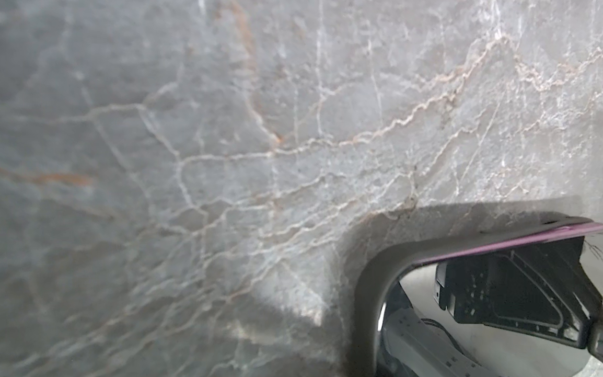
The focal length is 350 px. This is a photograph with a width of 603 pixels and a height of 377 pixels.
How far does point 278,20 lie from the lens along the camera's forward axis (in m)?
0.076

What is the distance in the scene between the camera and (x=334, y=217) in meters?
0.088

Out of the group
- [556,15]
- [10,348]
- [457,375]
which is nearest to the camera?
[10,348]

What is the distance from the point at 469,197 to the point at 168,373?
9.7 cm

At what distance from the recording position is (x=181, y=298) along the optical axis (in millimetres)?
74

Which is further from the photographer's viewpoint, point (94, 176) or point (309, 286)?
point (309, 286)

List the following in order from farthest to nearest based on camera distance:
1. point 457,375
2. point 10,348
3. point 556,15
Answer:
1. point 556,15
2. point 457,375
3. point 10,348

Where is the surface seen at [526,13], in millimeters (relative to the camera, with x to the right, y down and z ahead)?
(81, -59, 116)

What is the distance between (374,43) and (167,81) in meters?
0.049

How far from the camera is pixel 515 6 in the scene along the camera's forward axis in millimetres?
112

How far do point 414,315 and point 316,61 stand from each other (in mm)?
68

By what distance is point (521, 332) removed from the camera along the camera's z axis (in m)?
0.121

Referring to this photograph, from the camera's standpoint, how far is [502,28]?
111 millimetres

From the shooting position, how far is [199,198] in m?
0.073

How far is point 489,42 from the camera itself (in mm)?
108

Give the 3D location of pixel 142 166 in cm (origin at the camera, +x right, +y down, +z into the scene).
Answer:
(-2.7, -0.3, 6.9)

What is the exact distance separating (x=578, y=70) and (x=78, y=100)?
0.588ft

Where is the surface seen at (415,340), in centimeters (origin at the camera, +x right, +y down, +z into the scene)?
(3.3, 4.1, 9.5)

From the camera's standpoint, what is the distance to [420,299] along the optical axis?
9.5cm

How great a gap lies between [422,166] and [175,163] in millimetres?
66

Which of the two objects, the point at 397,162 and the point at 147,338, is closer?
the point at 147,338

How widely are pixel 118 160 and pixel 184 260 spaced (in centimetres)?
2.0

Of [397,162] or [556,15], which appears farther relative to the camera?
[556,15]
